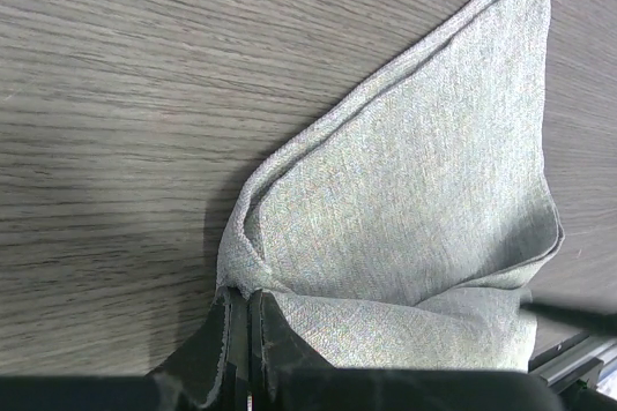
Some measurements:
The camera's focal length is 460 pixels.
Query: Give the lateral move that would center the gripper on the light grey napkin @ <396, 229>. I need it in cm. Round it. Return JSON. Positive means right.
Result: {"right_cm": 7}
